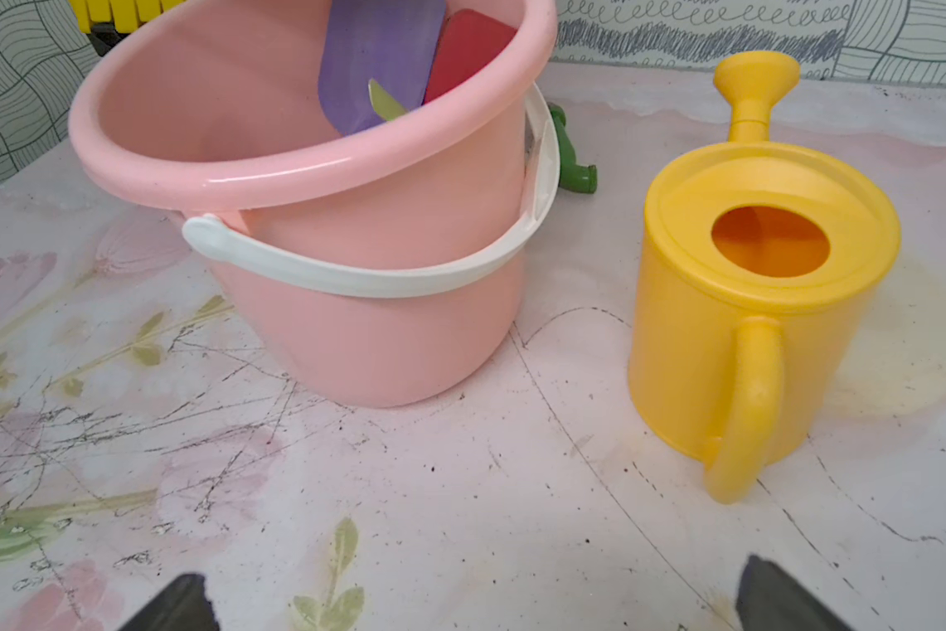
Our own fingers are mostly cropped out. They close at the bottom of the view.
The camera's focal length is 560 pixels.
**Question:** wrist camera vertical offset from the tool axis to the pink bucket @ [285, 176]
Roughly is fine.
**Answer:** up: 4 cm

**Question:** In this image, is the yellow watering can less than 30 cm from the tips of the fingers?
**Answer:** yes

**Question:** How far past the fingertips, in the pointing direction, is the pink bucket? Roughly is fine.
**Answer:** approx. 11 cm

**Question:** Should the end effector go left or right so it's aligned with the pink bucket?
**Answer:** left

